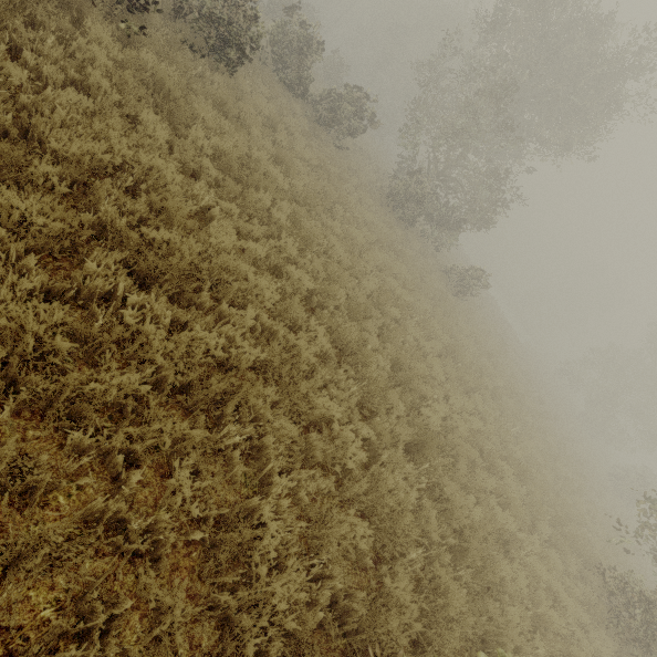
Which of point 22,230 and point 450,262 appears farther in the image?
point 450,262

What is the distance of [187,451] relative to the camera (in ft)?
11.3

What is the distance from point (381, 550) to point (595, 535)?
13708mm

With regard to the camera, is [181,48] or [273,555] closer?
[273,555]

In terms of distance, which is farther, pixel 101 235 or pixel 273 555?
pixel 101 235

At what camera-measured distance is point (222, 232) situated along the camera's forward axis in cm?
561

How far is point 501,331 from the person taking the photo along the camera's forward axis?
27.1 m

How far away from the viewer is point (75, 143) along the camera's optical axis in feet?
13.8

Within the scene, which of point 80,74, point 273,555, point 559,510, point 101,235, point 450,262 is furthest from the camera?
point 450,262

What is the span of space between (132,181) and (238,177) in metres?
2.44

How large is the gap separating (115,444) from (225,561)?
1.38 meters

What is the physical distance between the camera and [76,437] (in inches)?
112

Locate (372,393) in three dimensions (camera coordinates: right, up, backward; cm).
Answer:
(80, -118, -635)

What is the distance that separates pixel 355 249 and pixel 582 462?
18921mm

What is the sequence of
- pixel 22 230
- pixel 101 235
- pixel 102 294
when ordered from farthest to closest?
pixel 101 235 → pixel 102 294 → pixel 22 230

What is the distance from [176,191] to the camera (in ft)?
18.8

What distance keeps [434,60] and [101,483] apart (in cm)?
2543

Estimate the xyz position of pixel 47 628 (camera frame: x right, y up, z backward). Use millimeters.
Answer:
(-1851, -1981, -2331)

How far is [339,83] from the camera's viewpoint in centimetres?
3165

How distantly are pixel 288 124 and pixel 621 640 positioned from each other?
18210 millimetres

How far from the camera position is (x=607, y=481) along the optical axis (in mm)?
24636
